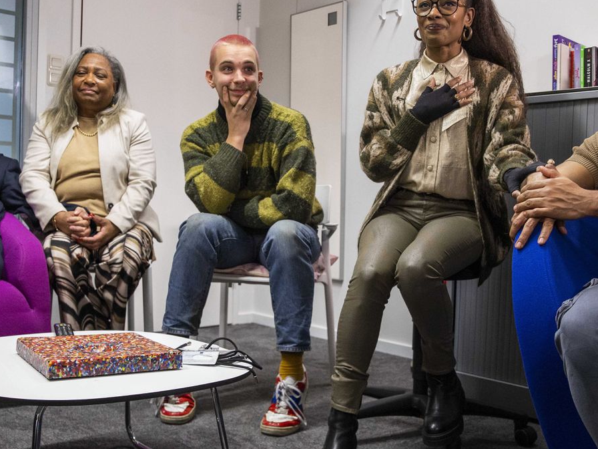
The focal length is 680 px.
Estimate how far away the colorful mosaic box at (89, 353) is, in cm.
132.8
